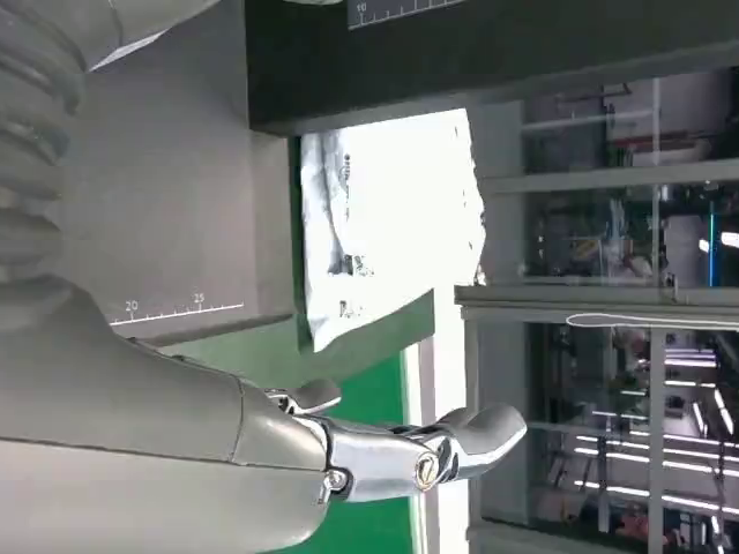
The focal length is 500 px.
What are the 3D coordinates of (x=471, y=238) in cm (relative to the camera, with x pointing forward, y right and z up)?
(60.9, 12.6, 4.8)

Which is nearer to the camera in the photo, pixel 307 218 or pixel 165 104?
pixel 165 104

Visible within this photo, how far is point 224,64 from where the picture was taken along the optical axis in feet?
1.181

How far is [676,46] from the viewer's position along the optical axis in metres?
0.242

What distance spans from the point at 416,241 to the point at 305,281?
0.131 m

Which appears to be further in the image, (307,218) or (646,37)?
(307,218)

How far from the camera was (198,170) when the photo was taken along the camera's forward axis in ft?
1.113

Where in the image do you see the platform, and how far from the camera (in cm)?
[176,305], 32.3 cm

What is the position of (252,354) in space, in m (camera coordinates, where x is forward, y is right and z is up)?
(0.420, -0.097, -0.065)

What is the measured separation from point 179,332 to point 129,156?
11.2 centimetres

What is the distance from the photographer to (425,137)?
0.525 m

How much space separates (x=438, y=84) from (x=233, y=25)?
167 millimetres

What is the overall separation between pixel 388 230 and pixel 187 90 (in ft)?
0.745

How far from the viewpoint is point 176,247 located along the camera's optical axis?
32.3 centimetres

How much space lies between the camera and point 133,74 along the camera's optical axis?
29.9 centimetres

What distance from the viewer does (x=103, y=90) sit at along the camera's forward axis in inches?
11.17

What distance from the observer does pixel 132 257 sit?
297 millimetres

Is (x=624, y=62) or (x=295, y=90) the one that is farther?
(x=295, y=90)
